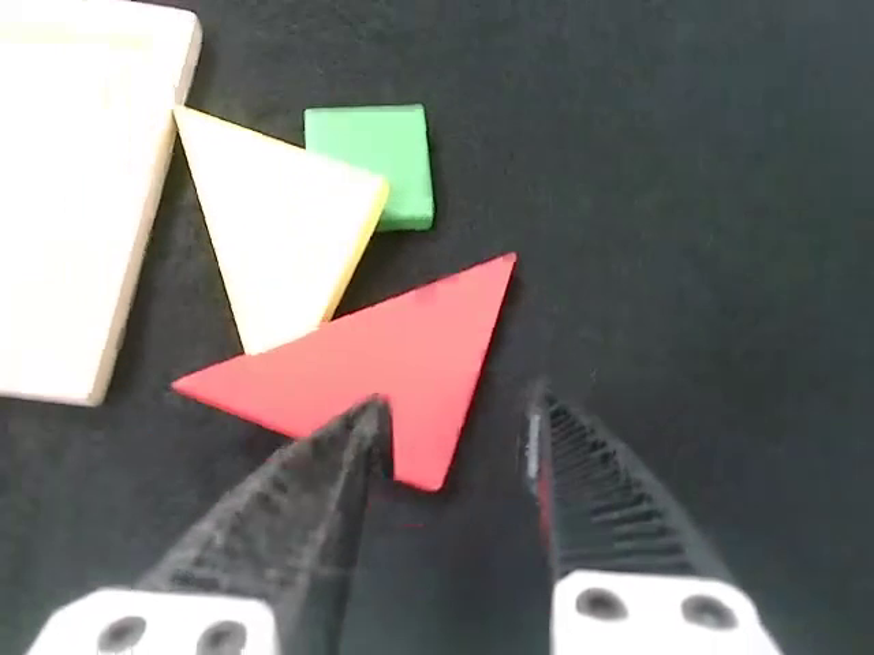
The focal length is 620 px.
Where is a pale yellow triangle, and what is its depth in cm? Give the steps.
Pixel: (290, 212)
Endpoints: (210, 232), (384, 180)
Span in the image = sqrt((384 - 210)^2 + (232 - 180)^2) = 182 px
Real span ≈ 5.1 cm
Depth = focal length * real span / span in the image = 620 * 5.1 / 182 = 17.4 cm
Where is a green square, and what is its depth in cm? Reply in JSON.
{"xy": [380, 139], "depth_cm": 18.6}
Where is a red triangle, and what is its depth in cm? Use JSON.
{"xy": [414, 348], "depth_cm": 16.9}
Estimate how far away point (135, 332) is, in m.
0.169
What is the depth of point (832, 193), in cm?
21.0
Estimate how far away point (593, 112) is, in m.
0.205
